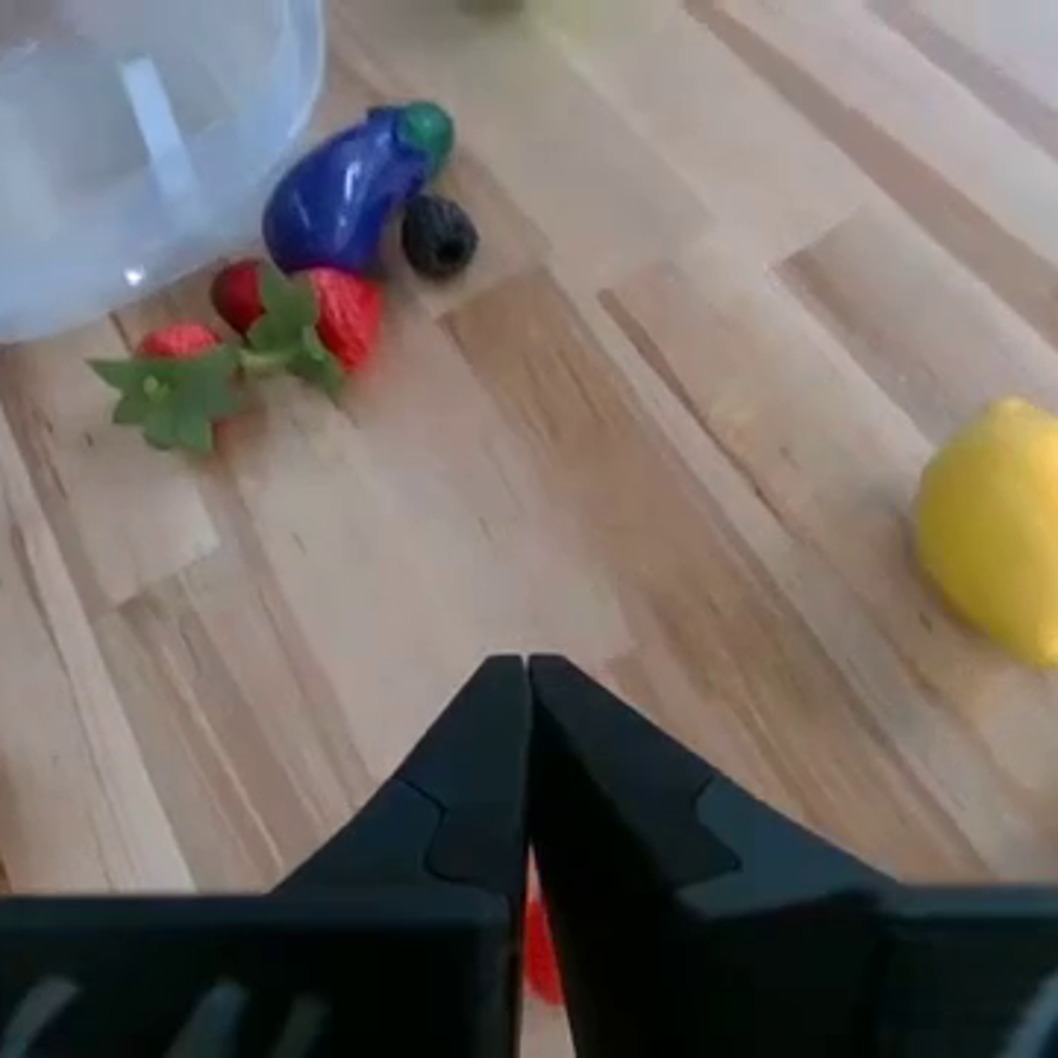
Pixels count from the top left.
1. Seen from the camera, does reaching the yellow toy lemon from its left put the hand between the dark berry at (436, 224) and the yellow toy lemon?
yes
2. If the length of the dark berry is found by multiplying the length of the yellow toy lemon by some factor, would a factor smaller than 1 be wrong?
no
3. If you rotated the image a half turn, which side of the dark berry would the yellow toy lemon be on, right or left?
left
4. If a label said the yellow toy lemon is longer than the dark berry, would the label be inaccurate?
no
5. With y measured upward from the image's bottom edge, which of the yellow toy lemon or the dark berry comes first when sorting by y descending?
the dark berry
